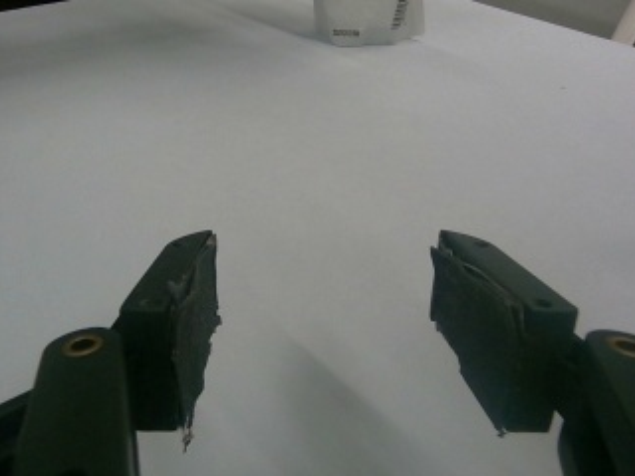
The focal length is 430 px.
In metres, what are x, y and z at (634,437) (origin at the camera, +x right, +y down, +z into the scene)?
(0.037, 0.023, 0.052)

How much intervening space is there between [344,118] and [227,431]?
0.187 meters

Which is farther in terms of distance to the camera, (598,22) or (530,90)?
(598,22)

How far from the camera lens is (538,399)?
74mm

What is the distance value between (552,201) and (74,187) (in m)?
0.228

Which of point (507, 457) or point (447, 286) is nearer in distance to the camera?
point (447, 286)

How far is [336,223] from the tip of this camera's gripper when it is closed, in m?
0.080

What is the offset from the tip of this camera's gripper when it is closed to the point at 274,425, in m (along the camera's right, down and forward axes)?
(-0.014, 0.050, 0.015)

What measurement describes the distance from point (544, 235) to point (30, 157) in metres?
0.247

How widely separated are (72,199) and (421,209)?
0.159 metres

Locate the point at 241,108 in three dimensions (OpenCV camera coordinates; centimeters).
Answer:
(-4.6, -7.7, 25.3)

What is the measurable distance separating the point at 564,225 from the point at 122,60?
0.283m

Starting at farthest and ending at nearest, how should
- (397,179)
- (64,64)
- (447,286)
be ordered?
(64,64) → (397,179) → (447,286)

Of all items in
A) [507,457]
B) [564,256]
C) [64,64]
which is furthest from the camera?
[64,64]

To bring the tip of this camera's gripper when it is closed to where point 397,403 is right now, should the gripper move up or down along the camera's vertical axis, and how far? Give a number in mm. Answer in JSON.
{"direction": "down", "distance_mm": 46}

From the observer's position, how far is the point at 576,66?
0.338m

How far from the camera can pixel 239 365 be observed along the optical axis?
0.459 feet

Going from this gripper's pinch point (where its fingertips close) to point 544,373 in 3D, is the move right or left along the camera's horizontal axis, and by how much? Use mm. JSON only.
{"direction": "right", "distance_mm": 36}

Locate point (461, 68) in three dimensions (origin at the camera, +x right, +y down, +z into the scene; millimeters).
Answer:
(103, -123, 318)

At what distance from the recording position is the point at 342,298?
0.163m

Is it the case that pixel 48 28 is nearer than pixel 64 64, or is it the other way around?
pixel 64 64

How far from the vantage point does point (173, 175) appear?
20.5 centimetres

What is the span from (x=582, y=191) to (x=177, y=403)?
225 millimetres

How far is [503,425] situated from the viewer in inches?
3.01

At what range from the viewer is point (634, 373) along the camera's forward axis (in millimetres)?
62

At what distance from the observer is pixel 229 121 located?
24.2 centimetres

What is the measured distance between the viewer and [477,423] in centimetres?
13.5
